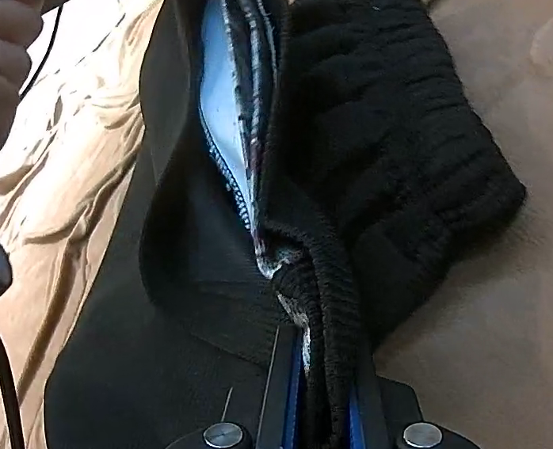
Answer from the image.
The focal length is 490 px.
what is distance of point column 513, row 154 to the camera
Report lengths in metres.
0.167

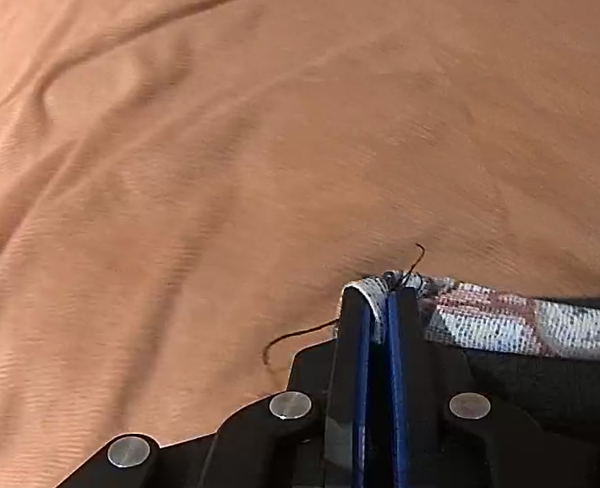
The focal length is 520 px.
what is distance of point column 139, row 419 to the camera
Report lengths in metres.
0.153

